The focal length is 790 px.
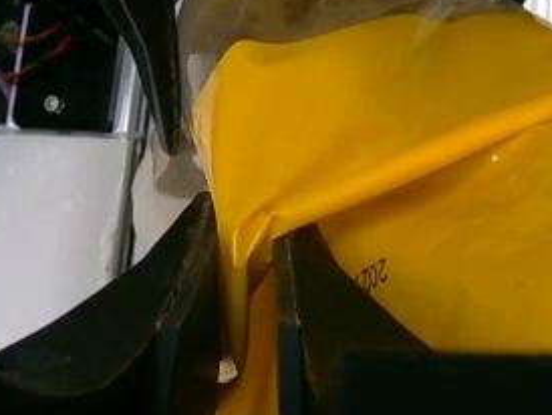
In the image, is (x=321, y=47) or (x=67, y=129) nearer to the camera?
(x=321, y=47)

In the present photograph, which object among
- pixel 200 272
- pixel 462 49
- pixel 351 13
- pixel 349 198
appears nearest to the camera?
pixel 200 272

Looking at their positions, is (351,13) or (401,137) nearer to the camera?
(401,137)

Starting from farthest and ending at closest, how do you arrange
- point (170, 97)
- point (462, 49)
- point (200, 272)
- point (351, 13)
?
point (170, 97), point (351, 13), point (462, 49), point (200, 272)

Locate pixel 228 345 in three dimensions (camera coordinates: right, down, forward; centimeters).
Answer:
(-0.6, 1.8, 10.9)

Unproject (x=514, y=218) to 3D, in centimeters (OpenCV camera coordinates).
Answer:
(4.0, 0.2, 13.3)

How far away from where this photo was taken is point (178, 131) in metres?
0.21

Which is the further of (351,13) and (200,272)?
(351,13)

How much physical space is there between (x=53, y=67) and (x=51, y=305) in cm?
15.0

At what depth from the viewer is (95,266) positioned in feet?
1.59

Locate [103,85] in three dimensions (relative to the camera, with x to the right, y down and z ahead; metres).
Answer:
(-0.109, -0.077, 0.494)

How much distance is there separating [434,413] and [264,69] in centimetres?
11.2

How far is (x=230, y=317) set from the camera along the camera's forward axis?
11.7 centimetres

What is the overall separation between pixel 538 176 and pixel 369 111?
31 millimetres

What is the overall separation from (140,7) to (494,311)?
0.10 m

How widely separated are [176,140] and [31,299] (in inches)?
12.36

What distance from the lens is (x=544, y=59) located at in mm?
144

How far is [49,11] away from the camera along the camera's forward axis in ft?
1.63

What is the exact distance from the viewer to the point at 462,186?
13.5 centimetres

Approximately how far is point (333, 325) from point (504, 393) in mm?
52

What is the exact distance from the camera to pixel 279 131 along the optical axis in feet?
0.44

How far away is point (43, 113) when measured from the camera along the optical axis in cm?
50.4

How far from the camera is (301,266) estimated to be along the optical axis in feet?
0.34
